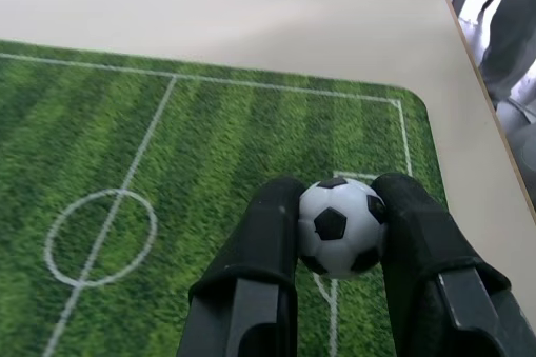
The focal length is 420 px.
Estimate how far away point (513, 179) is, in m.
0.168
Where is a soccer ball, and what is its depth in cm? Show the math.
Pixel: (338, 225)
Edge pixels: (342, 178), (342, 278)
Apparent size = 278 − 178 = 100 px
Actual size ≈ 2.1 cm
Distance = focal length × actual size / apparent size = 420 × 2.1 / 100 = 8.8 cm
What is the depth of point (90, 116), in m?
0.179
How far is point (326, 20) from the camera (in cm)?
24.5
